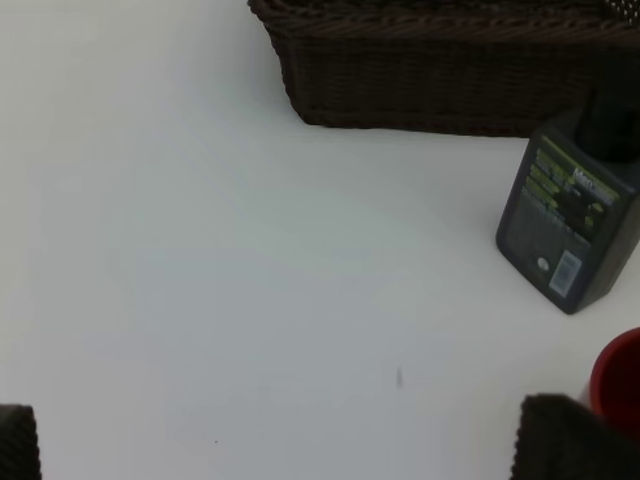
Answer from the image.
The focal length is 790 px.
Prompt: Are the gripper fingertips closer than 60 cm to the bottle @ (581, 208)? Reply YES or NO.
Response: YES

